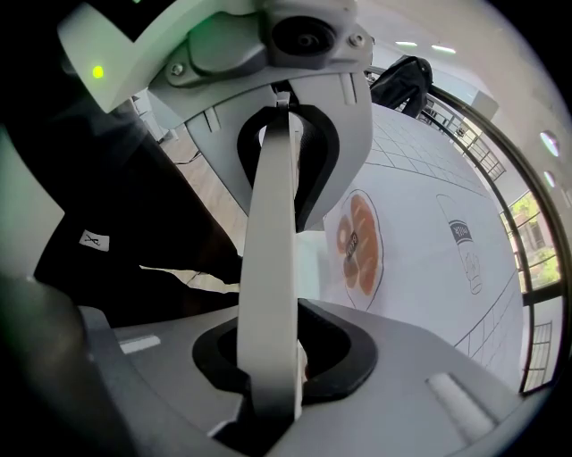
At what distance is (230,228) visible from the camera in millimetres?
982

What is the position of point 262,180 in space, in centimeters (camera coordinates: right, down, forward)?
(-1.4, -3.0, 7.6)

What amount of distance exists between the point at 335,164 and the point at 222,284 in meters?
0.958

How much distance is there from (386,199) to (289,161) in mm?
157

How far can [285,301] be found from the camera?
4.7 centimetres

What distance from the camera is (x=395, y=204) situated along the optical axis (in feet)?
0.507

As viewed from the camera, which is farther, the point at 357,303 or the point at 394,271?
the point at 357,303

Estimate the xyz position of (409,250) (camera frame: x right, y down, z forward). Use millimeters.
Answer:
(148, 23, 127)

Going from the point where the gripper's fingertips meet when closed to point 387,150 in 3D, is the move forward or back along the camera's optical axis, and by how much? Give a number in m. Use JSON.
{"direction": "forward", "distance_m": 0.107}

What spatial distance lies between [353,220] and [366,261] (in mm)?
61

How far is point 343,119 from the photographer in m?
0.049

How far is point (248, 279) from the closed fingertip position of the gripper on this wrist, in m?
0.065

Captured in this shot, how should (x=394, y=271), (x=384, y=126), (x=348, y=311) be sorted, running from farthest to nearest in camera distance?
(x=384, y=126) > (x=394, y=271) > (x=348, y=311)

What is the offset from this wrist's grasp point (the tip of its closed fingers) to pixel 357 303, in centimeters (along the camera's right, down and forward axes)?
(9.8, 4.1, 4.2)

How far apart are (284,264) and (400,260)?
5.83 inches

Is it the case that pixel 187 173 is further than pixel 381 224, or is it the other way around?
pixel 187 173

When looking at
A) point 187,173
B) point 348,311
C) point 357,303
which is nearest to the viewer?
point 348,311

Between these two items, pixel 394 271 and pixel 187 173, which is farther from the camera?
pixel 187 173

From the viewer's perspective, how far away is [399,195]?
0.531 ft

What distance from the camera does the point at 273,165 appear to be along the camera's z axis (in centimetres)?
8.0

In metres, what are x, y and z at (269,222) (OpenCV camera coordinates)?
(-0.008, -0.004, 0.064)

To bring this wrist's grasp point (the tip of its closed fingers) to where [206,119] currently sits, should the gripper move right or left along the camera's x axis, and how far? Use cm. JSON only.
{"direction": "left", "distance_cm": 3.1}

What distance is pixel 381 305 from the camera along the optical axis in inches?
4.32

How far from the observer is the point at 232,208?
1.054 meters

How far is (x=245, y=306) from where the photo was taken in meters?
0.046

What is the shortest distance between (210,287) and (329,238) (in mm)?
870
